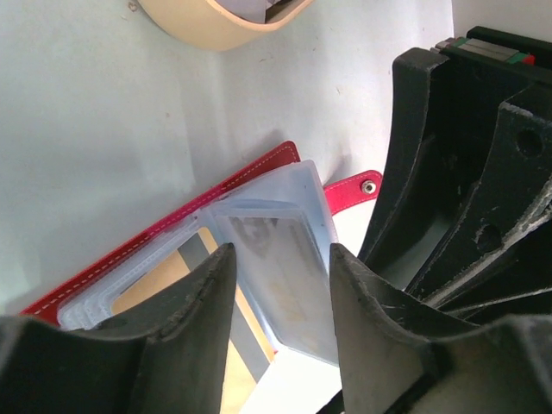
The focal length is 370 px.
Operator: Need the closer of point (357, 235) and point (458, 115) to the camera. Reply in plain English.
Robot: Point (458, 115).
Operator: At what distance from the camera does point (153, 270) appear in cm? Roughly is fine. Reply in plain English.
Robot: 15 cm from the camera.
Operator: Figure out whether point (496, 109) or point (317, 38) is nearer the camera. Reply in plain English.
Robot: Looks like point (496, 109).
